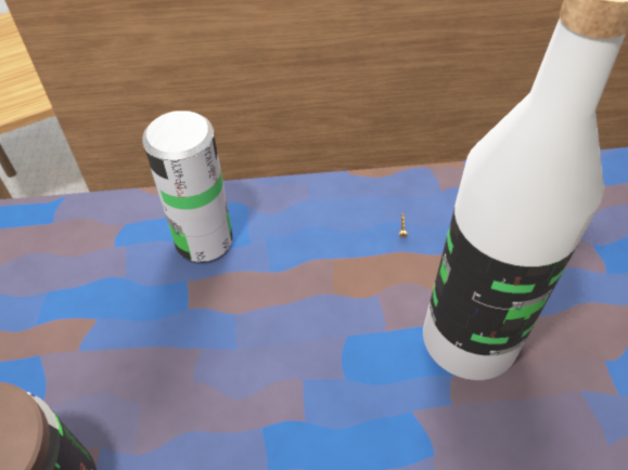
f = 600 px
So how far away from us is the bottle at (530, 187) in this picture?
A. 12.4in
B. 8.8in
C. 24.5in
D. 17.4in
A

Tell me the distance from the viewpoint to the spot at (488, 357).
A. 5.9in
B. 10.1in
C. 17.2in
C

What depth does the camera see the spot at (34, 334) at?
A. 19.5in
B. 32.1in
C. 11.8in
A

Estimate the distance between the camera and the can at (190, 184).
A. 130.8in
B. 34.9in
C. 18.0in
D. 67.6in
C

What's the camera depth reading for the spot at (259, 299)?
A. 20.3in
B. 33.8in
A

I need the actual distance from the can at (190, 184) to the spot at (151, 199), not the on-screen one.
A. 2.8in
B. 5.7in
B

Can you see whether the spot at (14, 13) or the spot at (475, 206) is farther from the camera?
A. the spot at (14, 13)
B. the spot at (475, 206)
A

